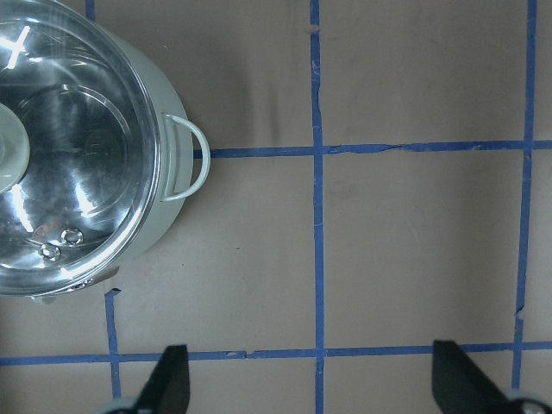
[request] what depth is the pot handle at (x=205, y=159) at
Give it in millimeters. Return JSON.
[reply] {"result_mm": 333}
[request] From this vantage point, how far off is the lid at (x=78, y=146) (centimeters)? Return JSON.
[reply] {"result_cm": 41.3}
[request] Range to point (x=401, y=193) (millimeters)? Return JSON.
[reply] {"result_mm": 456}
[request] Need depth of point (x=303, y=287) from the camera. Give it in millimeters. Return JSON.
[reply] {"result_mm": 468}
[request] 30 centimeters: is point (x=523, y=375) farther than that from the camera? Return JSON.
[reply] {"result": true}
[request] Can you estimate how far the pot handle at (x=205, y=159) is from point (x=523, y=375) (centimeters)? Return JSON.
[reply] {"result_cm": 45.7}
